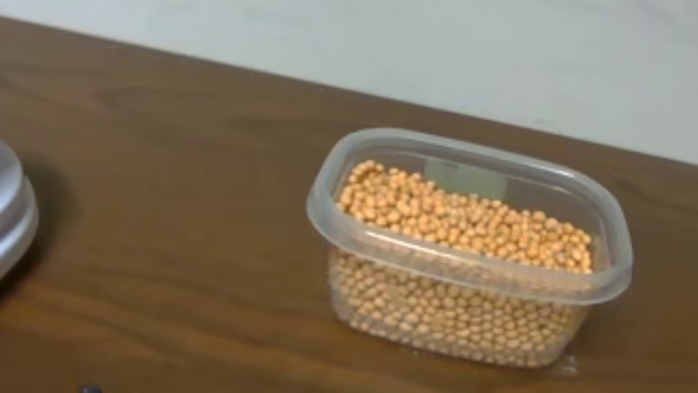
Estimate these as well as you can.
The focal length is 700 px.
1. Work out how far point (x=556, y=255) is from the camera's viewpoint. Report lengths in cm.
35.6 cm.
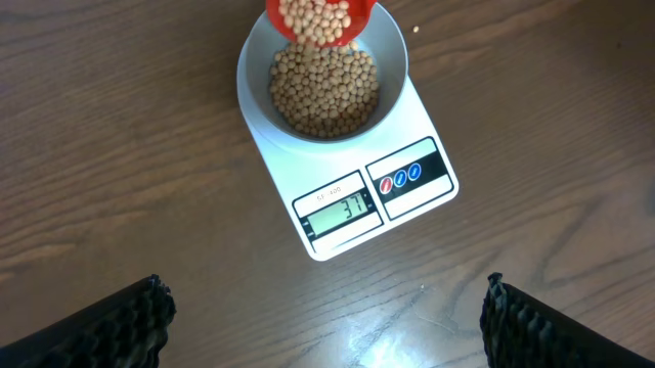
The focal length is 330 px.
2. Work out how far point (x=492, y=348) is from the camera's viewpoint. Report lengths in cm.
9.5 cm.
